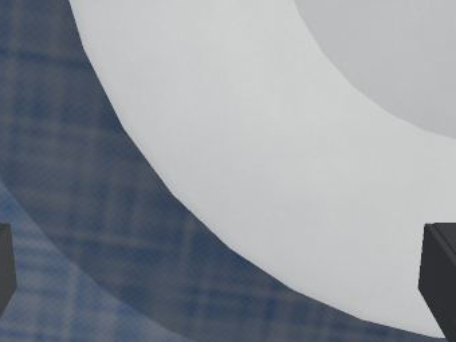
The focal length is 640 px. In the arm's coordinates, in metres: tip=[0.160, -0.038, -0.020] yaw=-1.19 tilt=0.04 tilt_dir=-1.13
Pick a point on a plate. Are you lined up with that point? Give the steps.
Plate: pixel (364, 30)
Going straight down, the gripper lands at: (206, 159)
Offset right in the picture ≈ 0.044 m
Offset up in the picture ≈ 0.033 m
Picture right, in the arm's axes = (cos(yaw), sin(yaw)) = (cos(-1.19), sin(-1.19)) = (0.372, -0.928)
Picture up, in the arm's axes = (-sin(yaw), cos(yaw)) = (0.928, 0.372)
Move = offset right × picture right + offset up × picture up = 0.044 × (0.372, -0.928) + 0.033 × (0.928, 0.372) = (0.047, -0.029) m
Goal = tip + move = (0.160, -0.038) + (0.047, -0.029) = (0.207, -0.067) m
Distance to move = √(0.047² + (-0.029)²) = 0.055 m
Lined up (within 0.02 m)? 0.055 ≥ 0.02, so no
